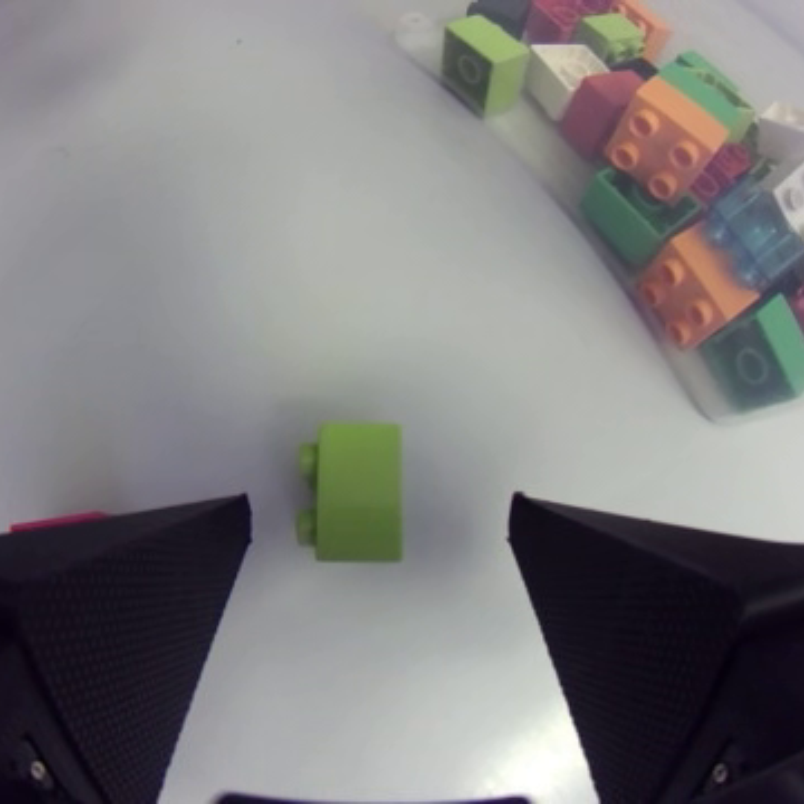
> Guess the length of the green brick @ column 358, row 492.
0.031 metres.
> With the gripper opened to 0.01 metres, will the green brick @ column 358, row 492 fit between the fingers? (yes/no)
No.
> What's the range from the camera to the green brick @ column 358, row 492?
0.110 metres.
